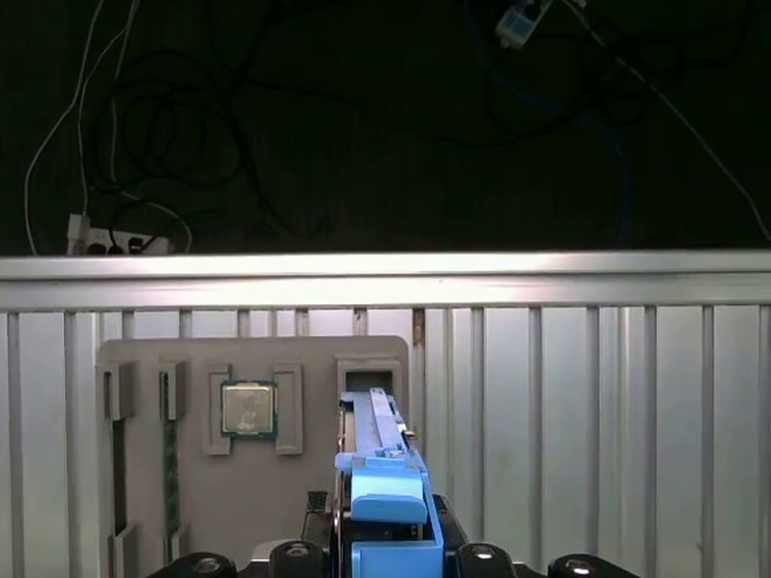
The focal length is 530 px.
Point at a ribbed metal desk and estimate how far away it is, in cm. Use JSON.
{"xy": [612, 425], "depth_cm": 36.3}
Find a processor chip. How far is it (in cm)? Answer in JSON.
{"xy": [249, 411], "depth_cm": 34.0}
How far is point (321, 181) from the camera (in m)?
1.200
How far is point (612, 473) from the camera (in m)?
0.364
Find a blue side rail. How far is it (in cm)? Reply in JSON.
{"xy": [392, 518], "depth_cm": 12.4}
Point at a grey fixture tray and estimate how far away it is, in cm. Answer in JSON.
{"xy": [254, 518], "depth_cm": 35.1}
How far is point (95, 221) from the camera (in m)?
1.207
